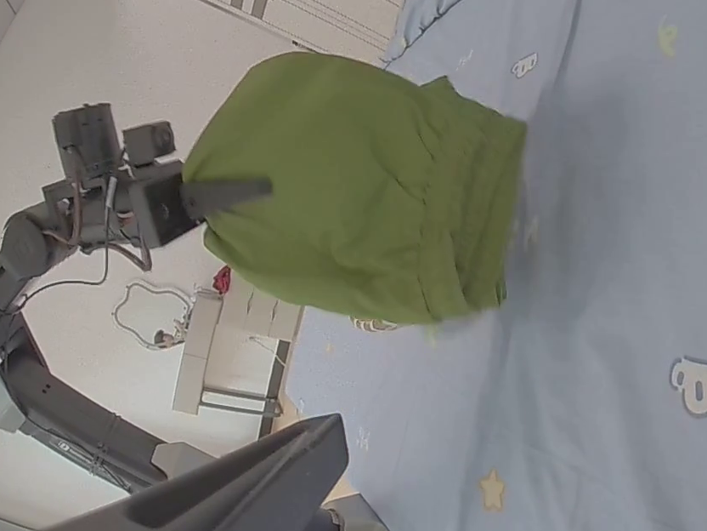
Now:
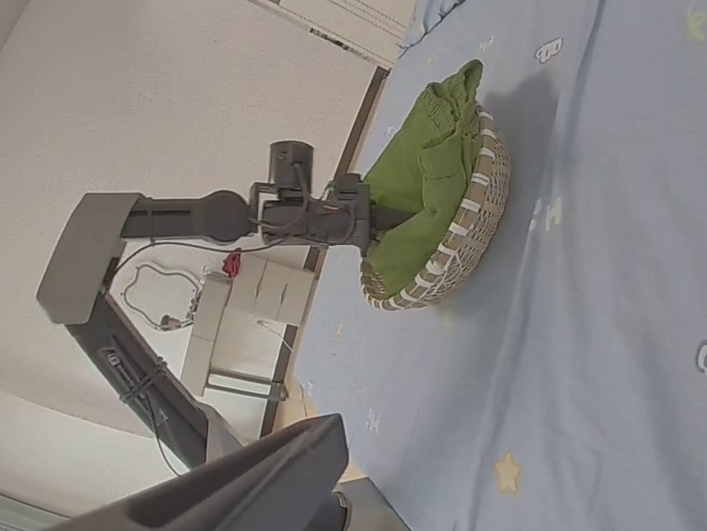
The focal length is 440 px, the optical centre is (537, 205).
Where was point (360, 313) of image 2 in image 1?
[349, 331]
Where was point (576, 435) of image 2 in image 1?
[557, 452]
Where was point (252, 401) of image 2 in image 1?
[246, 417]
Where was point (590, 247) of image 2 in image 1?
[566, 265]
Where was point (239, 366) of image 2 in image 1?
[232, 383]
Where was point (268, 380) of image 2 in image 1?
[261, 397]
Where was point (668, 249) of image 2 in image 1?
[641, 267]
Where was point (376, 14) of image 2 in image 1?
[360, 27]
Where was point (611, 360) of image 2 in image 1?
[588, 378]
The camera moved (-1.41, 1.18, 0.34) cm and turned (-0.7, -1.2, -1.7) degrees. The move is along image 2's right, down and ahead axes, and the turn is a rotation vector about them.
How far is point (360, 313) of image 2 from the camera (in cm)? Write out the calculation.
In image 1: (349, 331)
Lens distortion: too large to triangulate
Depth ≈ 75.4 cm
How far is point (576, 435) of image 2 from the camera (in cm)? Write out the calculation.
In image 1: (557, 452)
Lens distortion: too large to triangulate
Depth ≈ 31.5 cm
